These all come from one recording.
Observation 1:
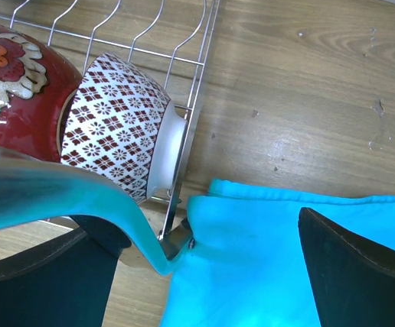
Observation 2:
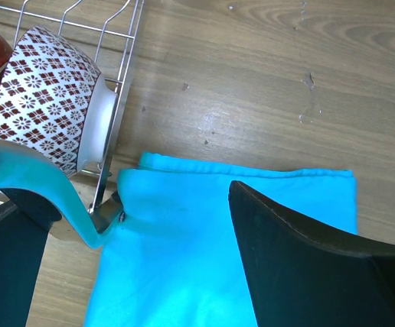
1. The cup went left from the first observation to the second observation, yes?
yes
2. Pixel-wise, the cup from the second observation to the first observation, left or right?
right
